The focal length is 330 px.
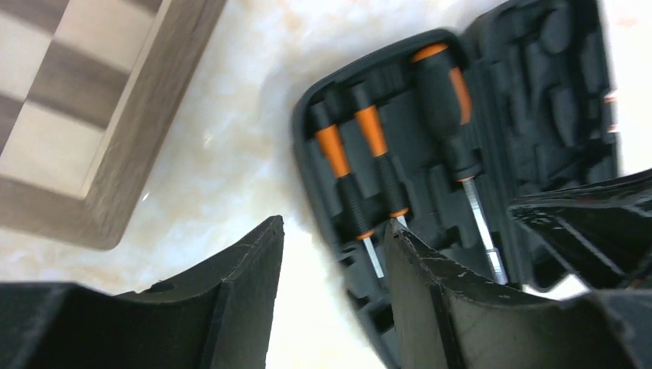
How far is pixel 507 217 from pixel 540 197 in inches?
2.17

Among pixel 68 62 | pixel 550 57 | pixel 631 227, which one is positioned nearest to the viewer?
pixel 68 62

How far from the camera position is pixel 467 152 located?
242mm

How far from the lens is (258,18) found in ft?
0.649

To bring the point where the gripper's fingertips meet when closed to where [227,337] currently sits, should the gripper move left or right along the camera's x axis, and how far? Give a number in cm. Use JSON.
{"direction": "left", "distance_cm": 2.2}

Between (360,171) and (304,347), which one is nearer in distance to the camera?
(360,171)

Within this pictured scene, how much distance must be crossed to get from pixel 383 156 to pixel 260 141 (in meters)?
0.080

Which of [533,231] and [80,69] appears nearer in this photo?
[80,69]

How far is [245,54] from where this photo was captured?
198 millimetres

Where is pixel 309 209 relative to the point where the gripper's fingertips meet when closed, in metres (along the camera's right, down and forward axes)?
(-0.015, -0.002, 0.080)

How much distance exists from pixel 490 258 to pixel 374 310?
0.114 meters

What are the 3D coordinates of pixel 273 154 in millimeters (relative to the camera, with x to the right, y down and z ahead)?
(-37, -20, 214)

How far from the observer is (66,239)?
15.2 cm

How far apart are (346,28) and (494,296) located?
0.202 m

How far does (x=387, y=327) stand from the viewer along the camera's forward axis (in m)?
0.241

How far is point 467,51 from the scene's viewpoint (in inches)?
8.87

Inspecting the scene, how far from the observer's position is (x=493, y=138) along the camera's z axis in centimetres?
25.2

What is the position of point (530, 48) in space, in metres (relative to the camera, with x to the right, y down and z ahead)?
(0.165, -0.113, 0.272)

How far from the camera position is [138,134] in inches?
6.22

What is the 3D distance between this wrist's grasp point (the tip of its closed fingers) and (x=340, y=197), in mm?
65

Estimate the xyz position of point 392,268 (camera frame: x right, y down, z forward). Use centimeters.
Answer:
(2.2, 3.1, 12.1)

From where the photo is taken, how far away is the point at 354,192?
214 mm

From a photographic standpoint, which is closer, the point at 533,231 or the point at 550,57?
the point at 533,231

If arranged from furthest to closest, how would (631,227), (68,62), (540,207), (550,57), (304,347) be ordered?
(550,57) → (304,347) → (540,207) → (631,227) → (68,62)

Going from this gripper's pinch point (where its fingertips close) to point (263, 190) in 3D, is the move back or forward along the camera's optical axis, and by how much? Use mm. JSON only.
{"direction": "forward", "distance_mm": 66}

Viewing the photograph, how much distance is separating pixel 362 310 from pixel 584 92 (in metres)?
0.281

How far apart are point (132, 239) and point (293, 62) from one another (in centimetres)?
14.2
